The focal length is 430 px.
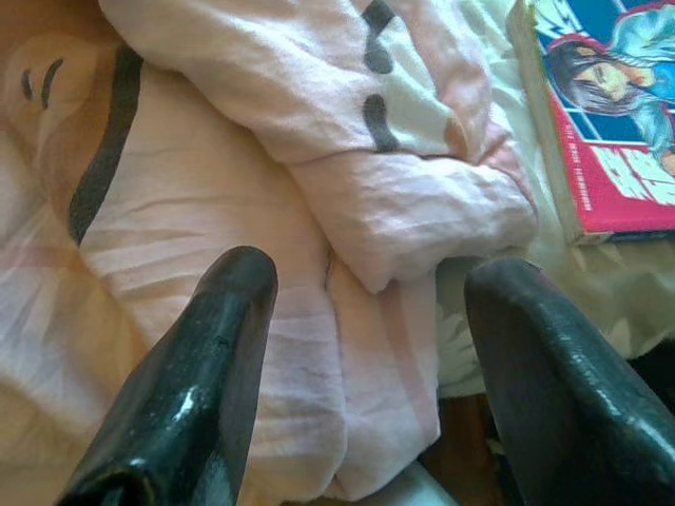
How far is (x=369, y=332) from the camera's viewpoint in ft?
0.514

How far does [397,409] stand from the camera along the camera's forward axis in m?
0.161

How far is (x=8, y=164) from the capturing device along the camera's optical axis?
0.525 ft

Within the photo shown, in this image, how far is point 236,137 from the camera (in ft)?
0.485

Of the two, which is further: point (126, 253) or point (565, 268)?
point (565, 268)

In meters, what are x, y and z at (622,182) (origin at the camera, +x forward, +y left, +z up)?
(0.224, -0.150, 0.038)

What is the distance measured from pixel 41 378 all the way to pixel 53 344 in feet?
0.042

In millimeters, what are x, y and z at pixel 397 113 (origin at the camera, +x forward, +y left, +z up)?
(146, -20, 48)

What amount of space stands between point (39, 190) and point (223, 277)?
0.389ft

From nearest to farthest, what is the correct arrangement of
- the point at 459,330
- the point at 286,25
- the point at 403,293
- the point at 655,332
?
the point at 286,25, the point at 403,293, the point at 459,330, the point at 655,332

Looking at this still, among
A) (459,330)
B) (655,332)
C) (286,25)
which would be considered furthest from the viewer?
(655,332)

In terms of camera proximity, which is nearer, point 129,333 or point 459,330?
point 129,333

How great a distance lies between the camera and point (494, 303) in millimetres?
89

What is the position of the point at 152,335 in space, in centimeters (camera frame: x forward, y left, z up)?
(14.3, 6.3, -2.7)

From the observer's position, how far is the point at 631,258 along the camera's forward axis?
0.746ft

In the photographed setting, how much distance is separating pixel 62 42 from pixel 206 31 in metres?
0.063

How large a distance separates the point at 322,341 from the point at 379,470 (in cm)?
5.7

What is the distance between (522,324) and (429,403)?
0.108m

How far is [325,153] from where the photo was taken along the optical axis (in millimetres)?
133

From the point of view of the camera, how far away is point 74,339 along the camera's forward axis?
0.506 feet

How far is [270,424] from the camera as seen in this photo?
5.51 inches

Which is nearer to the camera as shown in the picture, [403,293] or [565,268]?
[403,293]

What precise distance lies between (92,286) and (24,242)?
3.1cm
